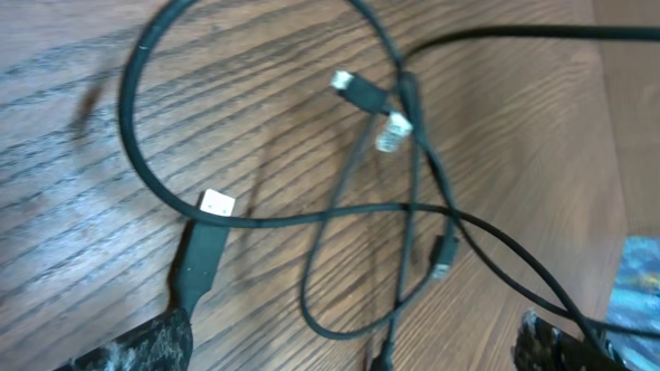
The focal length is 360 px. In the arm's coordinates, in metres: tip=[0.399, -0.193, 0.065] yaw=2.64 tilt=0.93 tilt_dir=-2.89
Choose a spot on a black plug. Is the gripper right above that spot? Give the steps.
Black plug: at (383, 370)
Going straight down, the gripper lands at: (227, 298)
Error right in the picture ≈ 0.092 m
Error up in the picture ≈ -0.048 m
Picture right, in the arm's axes = (cos(yaw), sin(yaw)) = (cos(2.64), sin(2.64)) = (-0.877, 0.481)
Picture up, in the arm's axes = (-sin(yaw), cos(yaw)) = (-0.481, -0.877)
Move = error right × picture right + error up × picture up = 0.092 × (-0.877, 0.481) + (-0.048) × (-0.481, -0.877) = (-0.058, 0.086) m
Target = tip + move = (0.399, -0.193) + (-0.058, 0.086) = (0.341, -0.107) m
Length of the move = √((-0.058)² + 0.086²) = 0.104 m
Lined up (within 0.02 m)? 0.104 ≥ 0.02, so no
